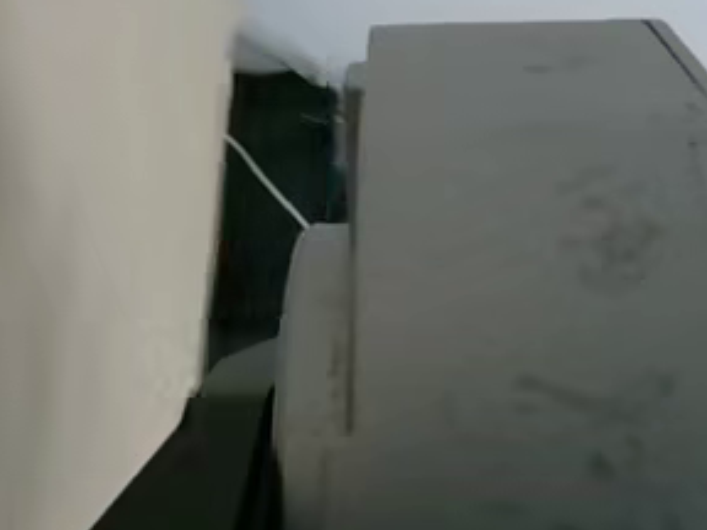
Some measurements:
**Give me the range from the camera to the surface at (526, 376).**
6.5 cm.

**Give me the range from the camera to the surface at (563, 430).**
6.3 cm.

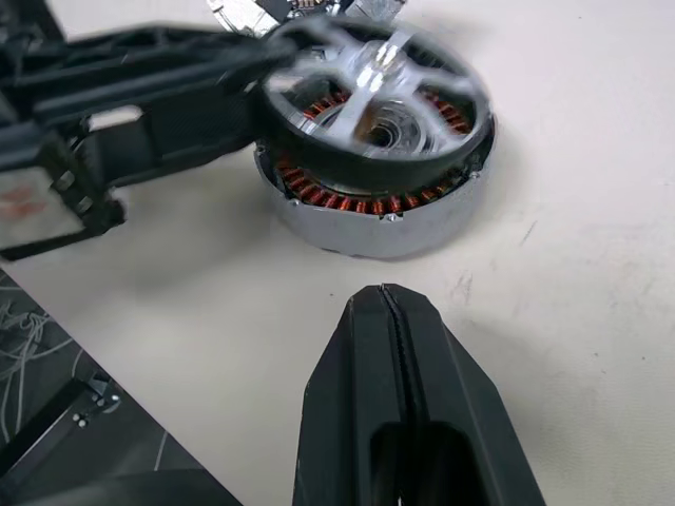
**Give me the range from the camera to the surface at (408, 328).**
7.3 cm.

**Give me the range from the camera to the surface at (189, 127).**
11.7 cm.

